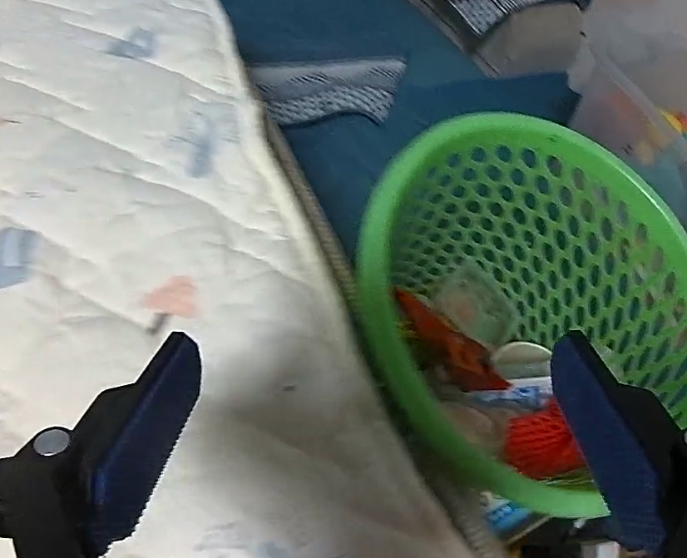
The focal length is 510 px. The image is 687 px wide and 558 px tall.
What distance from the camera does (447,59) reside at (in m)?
0.885

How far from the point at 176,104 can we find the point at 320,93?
503 mm

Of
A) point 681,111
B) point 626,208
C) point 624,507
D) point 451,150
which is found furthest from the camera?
point 681,111

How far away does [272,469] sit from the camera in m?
0.204

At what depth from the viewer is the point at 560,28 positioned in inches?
32.49

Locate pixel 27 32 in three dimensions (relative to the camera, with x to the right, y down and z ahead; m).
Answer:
(-0.256, -0.182, 0.314)

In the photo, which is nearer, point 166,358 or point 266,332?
point 166,358

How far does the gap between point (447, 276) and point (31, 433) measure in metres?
0.381

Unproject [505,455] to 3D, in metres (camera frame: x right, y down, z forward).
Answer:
(0.097, 0.111, 0.293)

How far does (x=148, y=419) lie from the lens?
3.43 inches

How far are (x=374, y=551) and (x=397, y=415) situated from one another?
0.066 metres

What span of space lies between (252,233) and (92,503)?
0.204 m

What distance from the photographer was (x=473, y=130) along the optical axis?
0.319 metres

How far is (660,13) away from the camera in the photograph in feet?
2.278

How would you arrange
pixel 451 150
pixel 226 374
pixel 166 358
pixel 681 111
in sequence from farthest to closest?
pixel 681 111
pixel 451 150
pixel 226 374
pixel 166 358

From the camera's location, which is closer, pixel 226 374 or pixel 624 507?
pixel 624 507

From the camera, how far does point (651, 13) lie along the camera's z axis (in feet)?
2.338

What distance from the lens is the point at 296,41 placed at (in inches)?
33.25

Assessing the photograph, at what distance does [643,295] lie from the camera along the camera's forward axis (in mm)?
359

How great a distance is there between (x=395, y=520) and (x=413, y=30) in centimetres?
94.1

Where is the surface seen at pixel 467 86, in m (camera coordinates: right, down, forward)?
(0.222, -0.339, 0.849)

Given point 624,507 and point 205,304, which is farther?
point 205,304

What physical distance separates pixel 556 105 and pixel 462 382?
0.736 m
